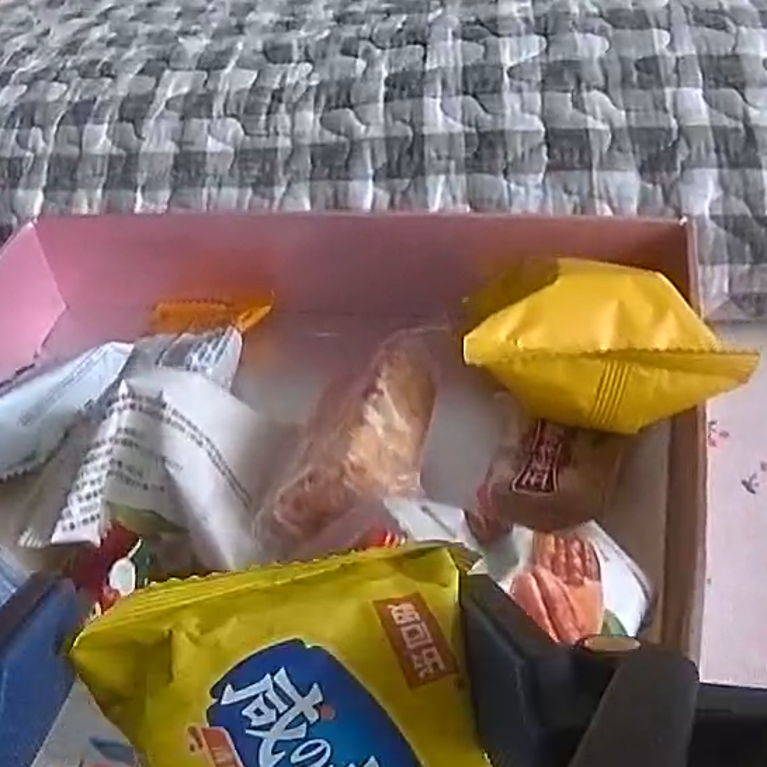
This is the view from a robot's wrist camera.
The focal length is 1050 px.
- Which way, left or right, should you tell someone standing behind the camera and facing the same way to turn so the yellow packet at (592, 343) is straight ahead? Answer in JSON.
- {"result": "right"}
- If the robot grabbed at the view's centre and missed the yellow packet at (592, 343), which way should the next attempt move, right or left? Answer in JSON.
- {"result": "right"}
